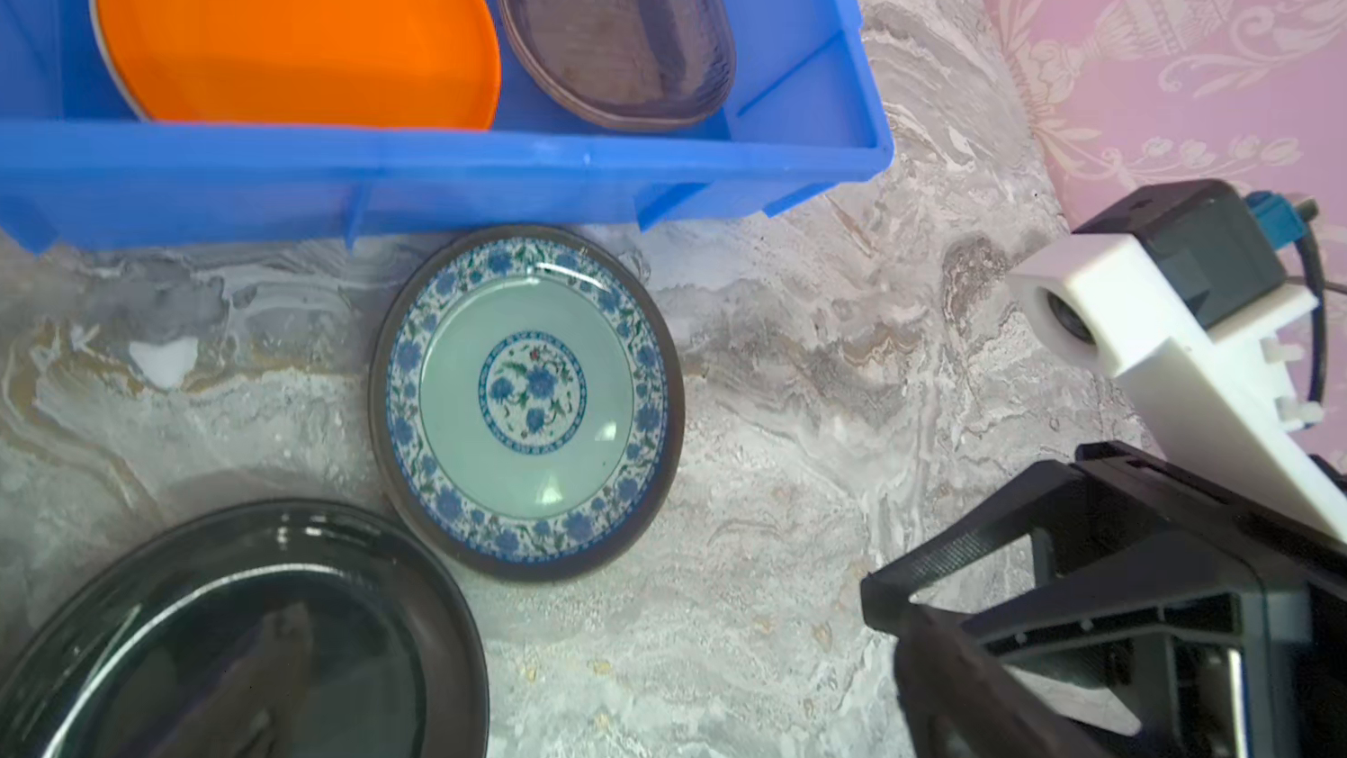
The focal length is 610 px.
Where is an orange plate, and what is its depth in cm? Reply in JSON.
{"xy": [288, 1], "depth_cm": 25.9}
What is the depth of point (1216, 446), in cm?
16.3
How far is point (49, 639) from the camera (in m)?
0.177
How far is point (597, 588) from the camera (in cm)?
28.0
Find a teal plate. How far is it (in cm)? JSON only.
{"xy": [528, 368], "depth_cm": 28.8}
